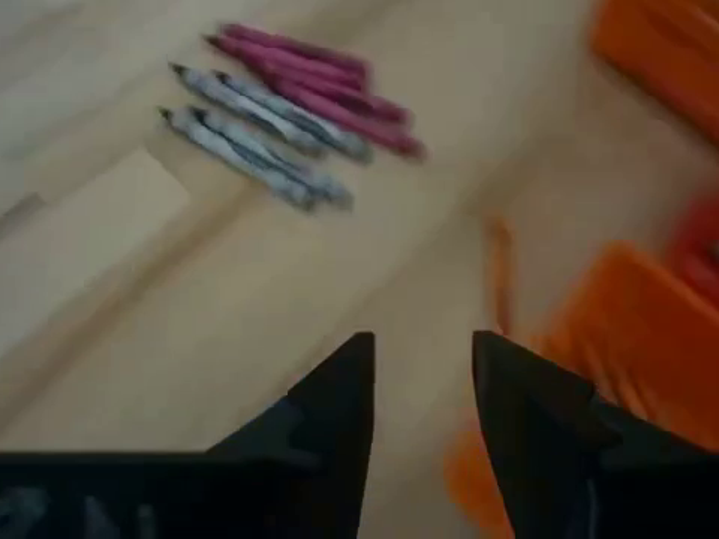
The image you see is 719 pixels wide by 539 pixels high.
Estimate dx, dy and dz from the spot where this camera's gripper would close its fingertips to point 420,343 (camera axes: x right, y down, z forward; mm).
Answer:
(12, 14, 112)

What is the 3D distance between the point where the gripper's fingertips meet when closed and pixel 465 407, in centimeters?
11.6

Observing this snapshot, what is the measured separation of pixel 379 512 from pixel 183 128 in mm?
203

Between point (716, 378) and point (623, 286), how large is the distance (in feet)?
0.17

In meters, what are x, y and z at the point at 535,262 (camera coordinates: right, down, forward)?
(0.087, -0.003, 0.236)

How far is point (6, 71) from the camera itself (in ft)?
0.84

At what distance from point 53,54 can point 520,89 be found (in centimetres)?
25.0

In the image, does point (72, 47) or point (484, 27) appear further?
point (484, 27)

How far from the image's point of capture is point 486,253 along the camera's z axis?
236mm

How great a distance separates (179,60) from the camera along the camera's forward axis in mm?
263

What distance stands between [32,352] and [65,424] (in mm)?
35

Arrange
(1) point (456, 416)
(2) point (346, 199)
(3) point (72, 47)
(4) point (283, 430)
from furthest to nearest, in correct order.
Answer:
(3) point (72, 47), (2) point (346, 199), (1) point (456, 416), (4) point (283, 430)

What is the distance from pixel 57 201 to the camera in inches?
9.20

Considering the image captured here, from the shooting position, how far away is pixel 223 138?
0.807 feet

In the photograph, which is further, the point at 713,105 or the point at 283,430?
the point at 713,105

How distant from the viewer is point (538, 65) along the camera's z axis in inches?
10.86

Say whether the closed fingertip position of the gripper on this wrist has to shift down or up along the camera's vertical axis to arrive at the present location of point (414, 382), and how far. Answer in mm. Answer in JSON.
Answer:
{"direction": "down", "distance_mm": 30}

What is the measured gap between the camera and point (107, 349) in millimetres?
213

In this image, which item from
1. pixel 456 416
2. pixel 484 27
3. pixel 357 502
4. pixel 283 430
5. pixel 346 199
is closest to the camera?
pixel 283 430

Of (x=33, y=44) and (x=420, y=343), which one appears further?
(x=33, y=44)

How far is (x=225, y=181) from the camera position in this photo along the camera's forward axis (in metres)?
0.24

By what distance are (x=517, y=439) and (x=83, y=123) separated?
0.839 ft

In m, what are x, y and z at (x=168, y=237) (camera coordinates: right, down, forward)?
(-0.089, -0.015, 0.231)

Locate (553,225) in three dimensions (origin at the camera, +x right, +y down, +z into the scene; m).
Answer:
(0.100, -0.023, 0.243)

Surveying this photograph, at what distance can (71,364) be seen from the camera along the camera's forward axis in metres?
0.21

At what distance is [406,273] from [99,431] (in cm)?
14.7

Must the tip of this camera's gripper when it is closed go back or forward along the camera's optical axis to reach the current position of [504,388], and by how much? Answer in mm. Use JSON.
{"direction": "back", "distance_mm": 25}
